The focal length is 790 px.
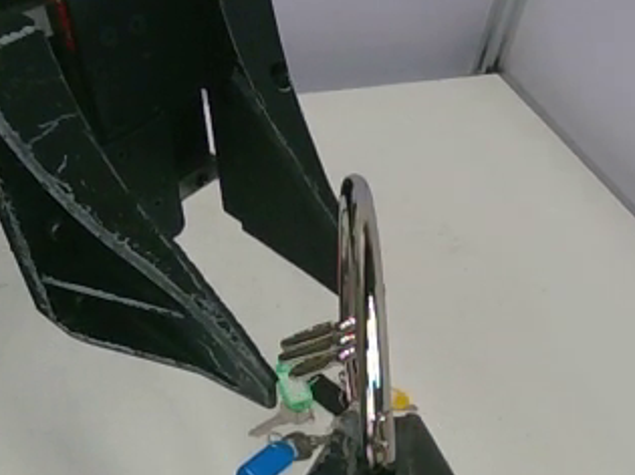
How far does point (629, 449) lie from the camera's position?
61.0 cm

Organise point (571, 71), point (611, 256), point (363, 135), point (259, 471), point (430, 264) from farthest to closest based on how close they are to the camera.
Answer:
point (571, 71)
point (363, 135)
point (611, 256)
point (430, 264)
point (259, 471)

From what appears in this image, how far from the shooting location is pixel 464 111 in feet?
3.109

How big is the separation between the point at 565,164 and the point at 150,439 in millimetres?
579

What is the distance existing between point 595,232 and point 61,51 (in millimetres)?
694

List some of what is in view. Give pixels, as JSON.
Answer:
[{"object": "keyring", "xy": [359, 282]}]

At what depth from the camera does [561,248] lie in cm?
78.9

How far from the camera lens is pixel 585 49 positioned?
0.918 meters

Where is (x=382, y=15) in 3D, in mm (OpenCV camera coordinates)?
(79, -262, 968)

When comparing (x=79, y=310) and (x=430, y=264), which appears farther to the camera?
(x=430, y=264)

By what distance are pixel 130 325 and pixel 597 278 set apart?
0.612 meters

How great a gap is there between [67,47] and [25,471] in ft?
1.278

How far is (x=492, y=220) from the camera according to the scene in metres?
0.806

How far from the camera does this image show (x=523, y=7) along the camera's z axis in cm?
100.4

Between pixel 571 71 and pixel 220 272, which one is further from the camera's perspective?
pixel 571 71

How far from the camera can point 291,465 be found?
559 mm

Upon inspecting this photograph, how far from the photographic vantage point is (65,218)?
0.789 feet

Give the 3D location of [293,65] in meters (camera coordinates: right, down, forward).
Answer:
(-0.026, -0.201, 0.968)
